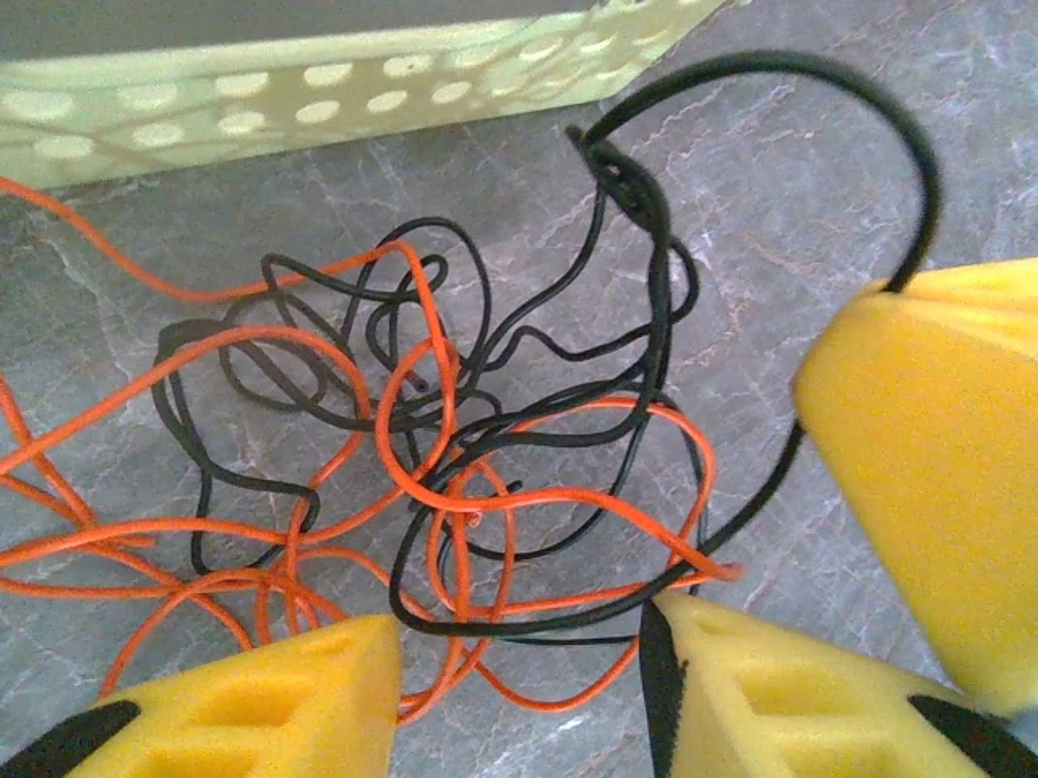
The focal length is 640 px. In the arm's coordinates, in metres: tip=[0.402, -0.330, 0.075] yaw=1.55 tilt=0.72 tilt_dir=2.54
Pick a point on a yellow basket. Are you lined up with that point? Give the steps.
Yellow basket: pixel (114, 114)
Spot straight below the gripper: (418, 576)
Gap right in the picture ≈ -0.059 m
Gap up in the picture ≈ 0.081 m
Picture right, in the arm's axes = (cos(yaw), sin(yaw)) = (cos(1.55), sin(1.55)) = (0.021, 1.000)
Picture up, in the arm's axes = (-sin(yaw), cos(yaw)) = (-1.000, 0.021)
Move = gap right × picture right + gap up × picture up = -0.059 × (0.021, 1.000) + 0.081 × (-1.000, 0.021) = (-0.082, -0.057) m
Goal = tip + move = (0.402, -0.330) + (-0.082, -0.057) = (0.320, -0.387) m
Length of the move = √((-0.082)² + (-0.057)²) = 0.100 m
Lined up (within 0.02 m)? 0.100 ≥ 0.02, so no
